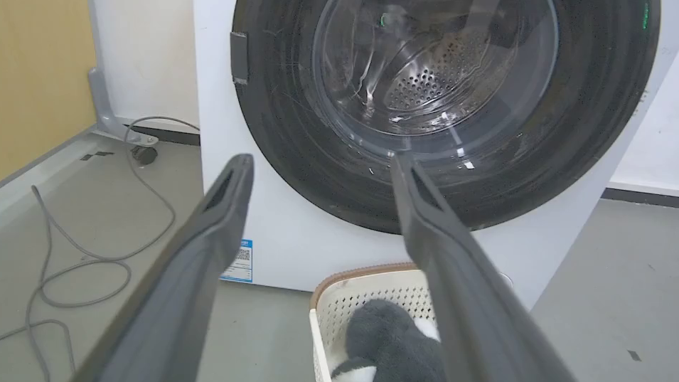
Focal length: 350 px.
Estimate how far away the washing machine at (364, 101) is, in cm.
47.0
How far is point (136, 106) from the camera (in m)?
1.10
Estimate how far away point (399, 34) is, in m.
0.47
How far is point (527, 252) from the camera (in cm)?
57.1
